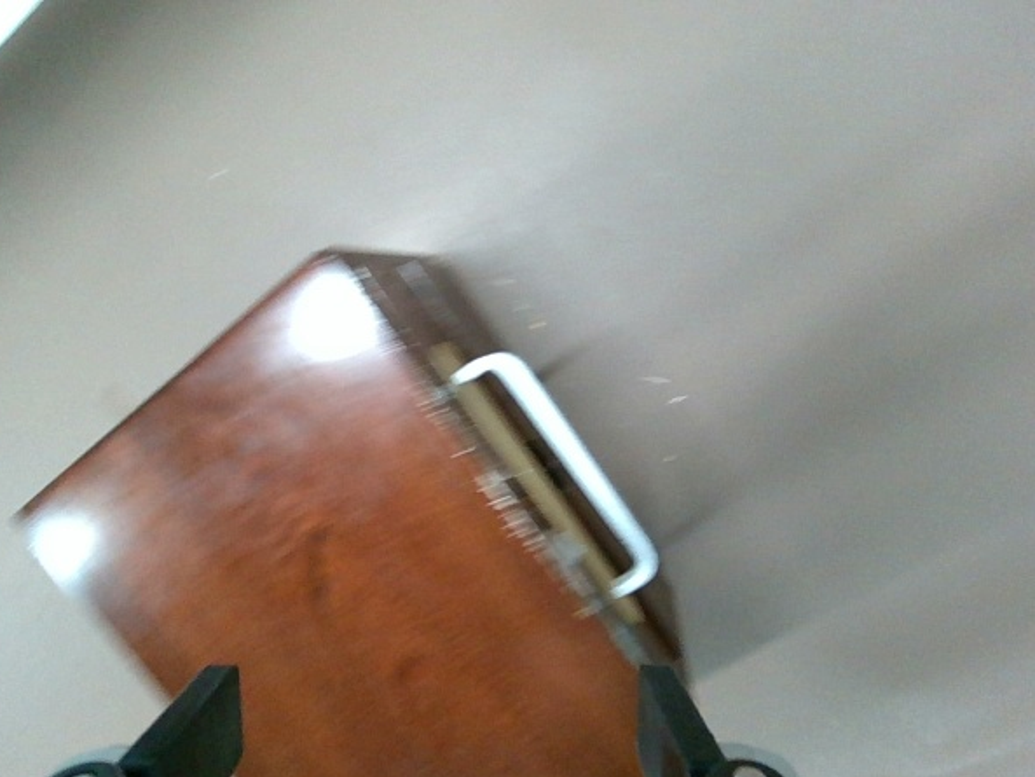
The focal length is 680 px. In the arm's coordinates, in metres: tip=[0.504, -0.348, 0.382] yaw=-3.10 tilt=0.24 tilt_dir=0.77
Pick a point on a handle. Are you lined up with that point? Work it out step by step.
Handle: pixel (508, 367)
Where the gripper would land: (558, 383)
Offset right in the image ≈ -0.017 m
Offset up in the image ≈ 0.038 m
Image right, in the arm's axes = (cos(yaw), sin(yaw)) = (cos(-3.10), sin(-3.10)) = (-0.999, -0.042)
Image up, in the arm's axes = (-sin(yaw), cos(yaw)) = (0.042, -0.999)
Move = offset right × image right + offset up × image up = -0.017 × (-0.999, -0.042) + 0.038 × (0.042, -0.999) = (0.019, -0.037) m
Target = tip + move = (0.504, -0.348) + (0.019, -0.037) = (0.523, -0.385) m
Distance to move = √(0.019² + (-0.037)²) = 0.042 m
Lined up (within 0.02 m)? 0.042 ≥ 0.02, so no
